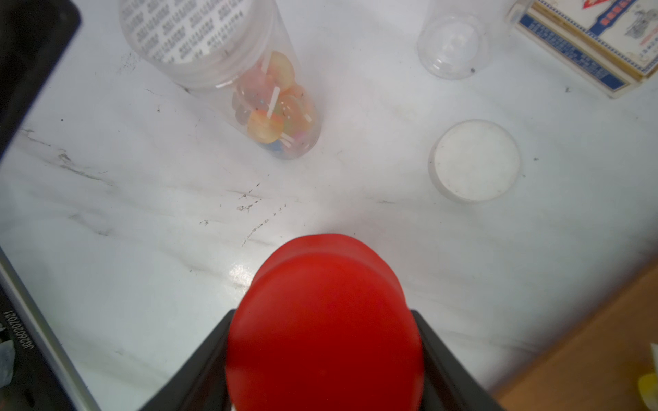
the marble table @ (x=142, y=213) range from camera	21.0 cm
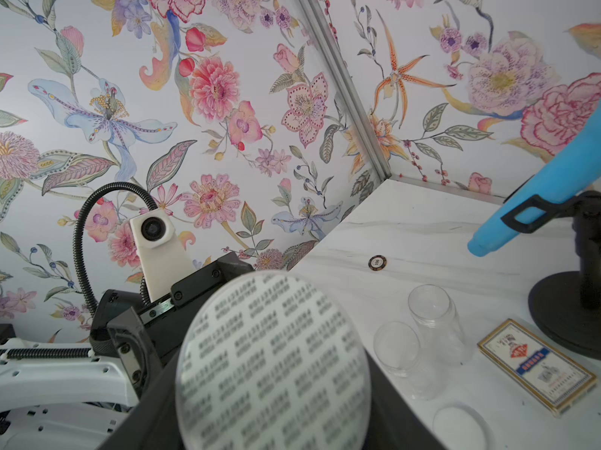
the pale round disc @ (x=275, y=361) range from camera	6.6 cm
